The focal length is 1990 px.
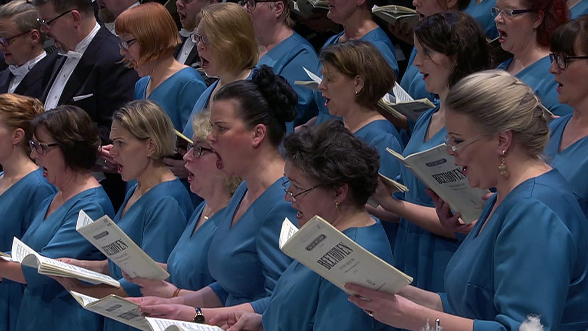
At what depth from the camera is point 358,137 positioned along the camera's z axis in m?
5.67

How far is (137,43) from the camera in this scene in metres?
9.52

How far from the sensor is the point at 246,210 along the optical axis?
6355mm

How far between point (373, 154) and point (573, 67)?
85 cm

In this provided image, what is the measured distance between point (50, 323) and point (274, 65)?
7.06ft

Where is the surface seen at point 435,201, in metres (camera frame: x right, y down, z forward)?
(0.45, 0.11, 6.31)

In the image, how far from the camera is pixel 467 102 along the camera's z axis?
4670mm

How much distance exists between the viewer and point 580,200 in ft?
19.4

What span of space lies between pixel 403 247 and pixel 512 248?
2711mm

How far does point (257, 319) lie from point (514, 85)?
150 centimetres

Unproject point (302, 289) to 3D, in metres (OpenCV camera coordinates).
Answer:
(0.02, 0.33, 5.27)

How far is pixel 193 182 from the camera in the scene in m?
6.99

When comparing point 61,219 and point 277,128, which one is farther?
point 61,219

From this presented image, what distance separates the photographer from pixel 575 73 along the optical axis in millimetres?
5990

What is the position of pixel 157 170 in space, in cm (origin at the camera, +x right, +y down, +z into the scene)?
(-52, 2, 759)

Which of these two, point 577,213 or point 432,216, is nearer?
point 577,213

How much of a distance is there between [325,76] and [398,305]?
303cm

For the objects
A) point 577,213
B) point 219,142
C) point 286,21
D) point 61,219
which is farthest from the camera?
point 286,21

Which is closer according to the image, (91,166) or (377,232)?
(377,232)

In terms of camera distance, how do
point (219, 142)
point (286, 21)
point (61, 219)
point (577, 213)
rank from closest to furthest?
point (577, 213) < point (219, 142) < point (61, 219) < point (286, 21)

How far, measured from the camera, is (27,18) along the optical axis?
1102cm

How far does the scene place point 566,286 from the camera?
14.6 ft

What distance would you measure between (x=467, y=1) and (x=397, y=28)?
535mm
